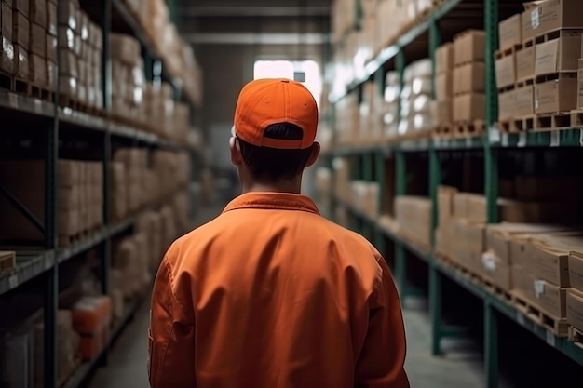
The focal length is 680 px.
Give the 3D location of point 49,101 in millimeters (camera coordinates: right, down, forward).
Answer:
(-1420, -542, 4023)

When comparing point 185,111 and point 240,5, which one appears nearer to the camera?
point 185,111

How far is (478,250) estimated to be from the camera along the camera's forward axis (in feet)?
15.6

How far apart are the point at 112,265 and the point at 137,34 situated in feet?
8.39

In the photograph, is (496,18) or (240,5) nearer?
(496,18)

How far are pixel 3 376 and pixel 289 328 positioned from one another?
8.20ft

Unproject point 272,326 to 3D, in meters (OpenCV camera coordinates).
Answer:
(-0.06, 0.39, 2.00)

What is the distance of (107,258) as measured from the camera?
5871mm

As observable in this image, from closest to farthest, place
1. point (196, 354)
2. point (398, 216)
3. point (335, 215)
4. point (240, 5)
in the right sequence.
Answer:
point (196, 354) < point (398, 216) < point (335, 215) < point (240, 5)

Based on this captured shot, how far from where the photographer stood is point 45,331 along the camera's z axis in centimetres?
407

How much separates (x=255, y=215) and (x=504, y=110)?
2705 millimetres

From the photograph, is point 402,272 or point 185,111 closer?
point 402,272

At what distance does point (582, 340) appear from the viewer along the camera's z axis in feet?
10.7

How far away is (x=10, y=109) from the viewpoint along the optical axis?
3.51 metres

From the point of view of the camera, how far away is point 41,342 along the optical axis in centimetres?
415

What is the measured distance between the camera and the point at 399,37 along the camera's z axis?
743 cm

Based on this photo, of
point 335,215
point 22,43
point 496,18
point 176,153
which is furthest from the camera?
point 335,215

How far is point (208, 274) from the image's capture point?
78.2 inches

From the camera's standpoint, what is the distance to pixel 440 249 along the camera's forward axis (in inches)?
231

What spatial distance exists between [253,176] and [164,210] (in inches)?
312

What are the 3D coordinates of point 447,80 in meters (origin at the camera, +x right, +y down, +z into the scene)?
(1.28, -0.93, 5.61)

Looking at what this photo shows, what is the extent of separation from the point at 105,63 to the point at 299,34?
15.3 m

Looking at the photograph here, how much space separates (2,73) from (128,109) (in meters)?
3.52
